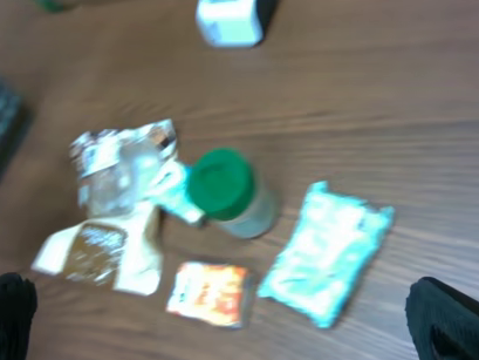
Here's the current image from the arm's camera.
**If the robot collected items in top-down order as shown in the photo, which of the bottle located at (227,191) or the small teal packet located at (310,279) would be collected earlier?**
The bottle.

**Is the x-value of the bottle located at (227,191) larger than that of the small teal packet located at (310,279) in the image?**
No.

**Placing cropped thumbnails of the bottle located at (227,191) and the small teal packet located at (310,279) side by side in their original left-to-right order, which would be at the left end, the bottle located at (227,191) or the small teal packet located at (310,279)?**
The bottle.

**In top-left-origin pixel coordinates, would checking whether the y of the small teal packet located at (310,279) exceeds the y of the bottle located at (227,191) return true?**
Yes.

